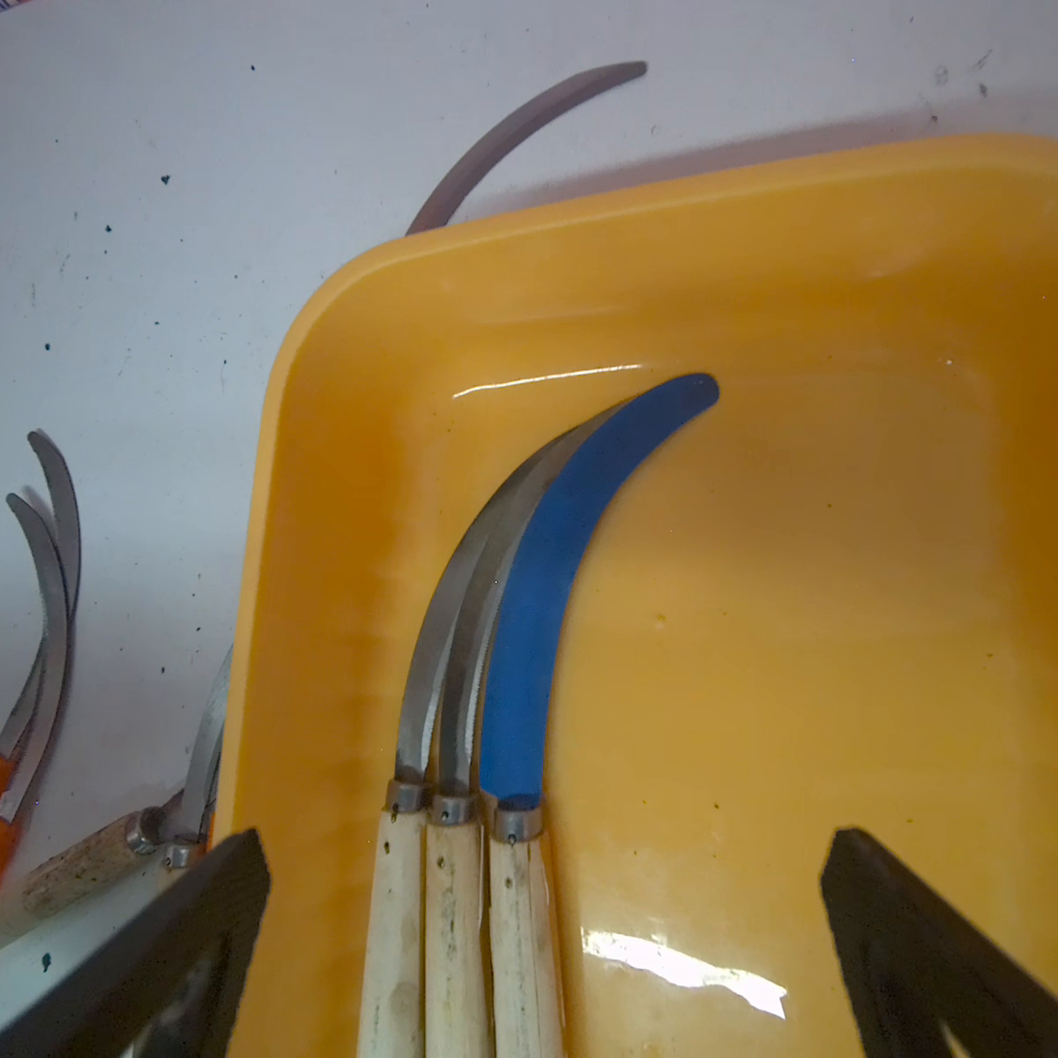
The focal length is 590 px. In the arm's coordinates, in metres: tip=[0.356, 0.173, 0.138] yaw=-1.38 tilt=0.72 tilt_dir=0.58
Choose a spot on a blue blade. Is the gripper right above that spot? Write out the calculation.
Blue blade: pixel (547, 596)
Going straight down, the gripper lands at: (661, 751)
Gap right in the picture ≈ -0.037 m
Gap up in the picture ≈ 0.049 m
Picture right, in the arm's axes = (cos(yaw), sin(yaw)) = (cos(-1.38), sin(-1.38)) = (0.190, -0.982)
Picture up, in the arm's axes = (-sin(yaw), cos(yaw)) = (0.982, 0.190)
Move = gap right * picture right + gap up * picture up = -0.037 * (0.190, -0.982) + 0.049 * (0.982, 0.190) = (0.041, 0.046) m
New position = tip + move = (0.356, 0.173) + (0.041, 0.046) = (0.397, 0.219) m
Distance to move = sqrt(0.041^2 + 0.046^2) = 0.062 m
Lined up (within 0.02 m)? 0.062 >= 0.02, so no
